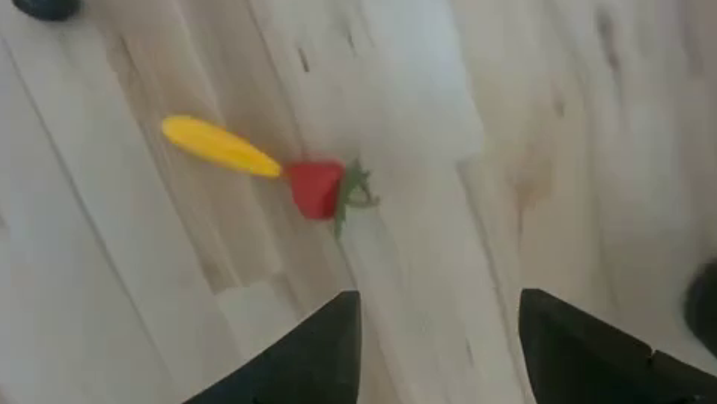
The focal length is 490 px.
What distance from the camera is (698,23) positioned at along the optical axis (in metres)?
0.261

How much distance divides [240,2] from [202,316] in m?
0.172

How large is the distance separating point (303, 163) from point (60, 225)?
13.5cm

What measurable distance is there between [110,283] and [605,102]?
11.67 inches

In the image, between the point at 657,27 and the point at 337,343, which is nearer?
the point at 337,343

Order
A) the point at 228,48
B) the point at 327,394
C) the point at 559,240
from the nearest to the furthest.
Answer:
1. the point at 327,394
2. the point at 228,48
3. the point at 559,240

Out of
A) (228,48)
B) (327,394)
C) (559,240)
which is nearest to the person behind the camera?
(327,394)

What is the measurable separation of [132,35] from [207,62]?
3.8 cm

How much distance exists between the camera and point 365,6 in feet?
0.841

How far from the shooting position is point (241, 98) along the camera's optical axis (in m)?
0.263

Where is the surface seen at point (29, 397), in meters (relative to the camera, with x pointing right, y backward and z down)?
(-0.190, -0.289, 0.114)

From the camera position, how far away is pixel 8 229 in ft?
0.891

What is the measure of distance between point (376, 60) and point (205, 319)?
0.572 feet

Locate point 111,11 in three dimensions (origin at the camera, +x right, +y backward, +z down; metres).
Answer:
(-0.122, -0.254, -0.095)

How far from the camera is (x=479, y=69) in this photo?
26.3cm

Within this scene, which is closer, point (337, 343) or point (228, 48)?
point (337, 343)

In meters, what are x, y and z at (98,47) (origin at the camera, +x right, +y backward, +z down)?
(-0.130, -0.257, -0.078)

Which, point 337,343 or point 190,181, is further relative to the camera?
point 190,181

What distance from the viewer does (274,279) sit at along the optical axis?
0.281m

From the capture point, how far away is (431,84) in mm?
264

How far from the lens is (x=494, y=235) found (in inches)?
11.01

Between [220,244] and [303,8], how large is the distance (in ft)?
0.439

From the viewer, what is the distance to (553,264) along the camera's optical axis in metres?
0.283
